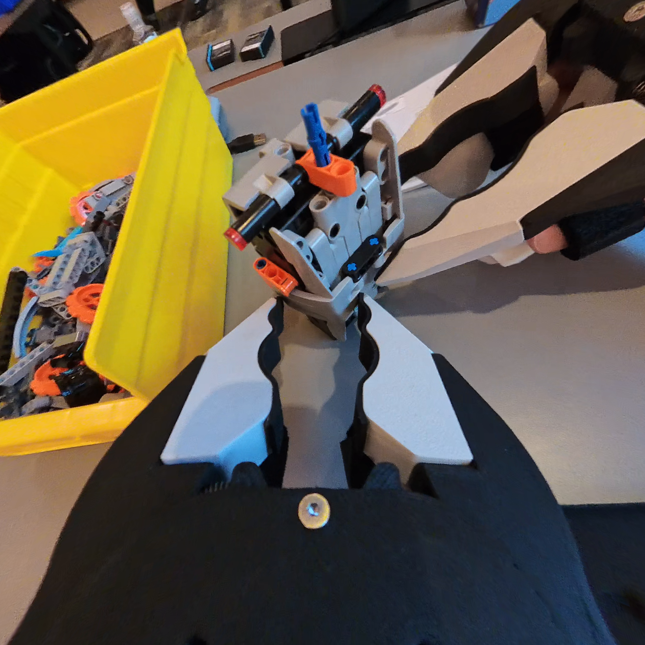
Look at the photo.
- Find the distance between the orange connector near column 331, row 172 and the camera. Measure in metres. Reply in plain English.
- Along the camera's viewing axis, the orange connector near column 331, row 172 is 0.087 metres out.
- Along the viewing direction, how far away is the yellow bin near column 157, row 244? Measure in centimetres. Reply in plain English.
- In this image, the depth of the yellow bin near column 157, row 244 is roughly 14.4 centimetres.
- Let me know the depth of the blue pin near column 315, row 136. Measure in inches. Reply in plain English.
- The depth of the blue pin near column 315, row 136 is 3.2 inches.
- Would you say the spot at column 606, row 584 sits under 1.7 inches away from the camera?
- no
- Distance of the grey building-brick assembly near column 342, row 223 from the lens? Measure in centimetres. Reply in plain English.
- Seen from the camera, the grey building-brick assembly near column 342, row 223 lies at a depth of 10.3 centimetres.
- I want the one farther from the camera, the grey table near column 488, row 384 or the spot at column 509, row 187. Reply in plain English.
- Between the grey table near column 488, row 384 and the spot at column 509, row 187, the object deeper in the scene is the grey table near column 488, row 384.
